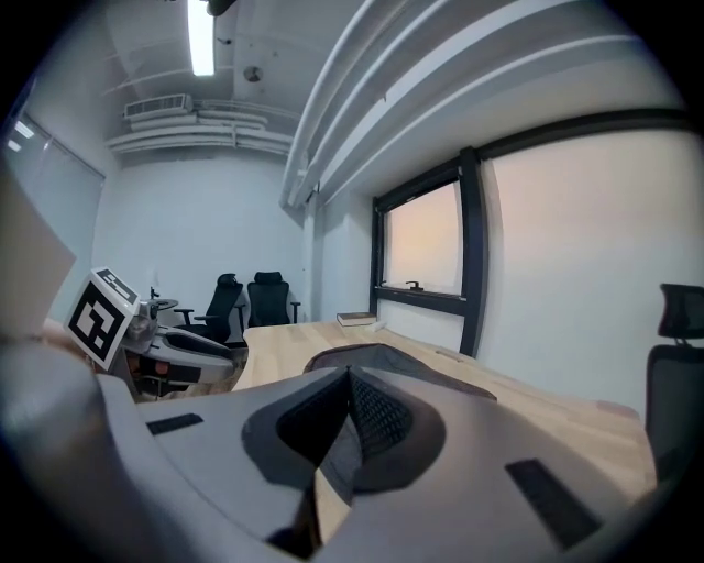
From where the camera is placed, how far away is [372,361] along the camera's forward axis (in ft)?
1.566

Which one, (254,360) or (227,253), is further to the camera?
(227,253)

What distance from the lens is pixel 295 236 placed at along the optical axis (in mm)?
2098

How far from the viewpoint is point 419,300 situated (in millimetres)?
1059

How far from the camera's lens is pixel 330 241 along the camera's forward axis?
172.9cm

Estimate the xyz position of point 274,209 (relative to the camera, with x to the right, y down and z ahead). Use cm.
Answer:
(-100.0, -98.8, 193.7)

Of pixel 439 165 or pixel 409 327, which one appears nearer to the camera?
pixel 439 165

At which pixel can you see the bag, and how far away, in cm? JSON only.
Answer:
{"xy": [380, 355], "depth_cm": 50.0}

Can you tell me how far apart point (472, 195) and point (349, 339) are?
939 millimetres

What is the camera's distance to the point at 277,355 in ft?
1.813

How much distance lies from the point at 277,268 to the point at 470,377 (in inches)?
83.91

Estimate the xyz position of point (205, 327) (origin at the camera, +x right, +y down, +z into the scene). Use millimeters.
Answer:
(-1444, 412, 1302)

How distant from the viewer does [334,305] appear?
1630 mm

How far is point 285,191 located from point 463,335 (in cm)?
205.4

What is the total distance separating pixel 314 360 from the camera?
436 mm

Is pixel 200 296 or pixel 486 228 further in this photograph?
pixel 200 296

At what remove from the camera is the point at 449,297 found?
869mm

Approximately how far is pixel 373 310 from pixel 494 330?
0.981 m
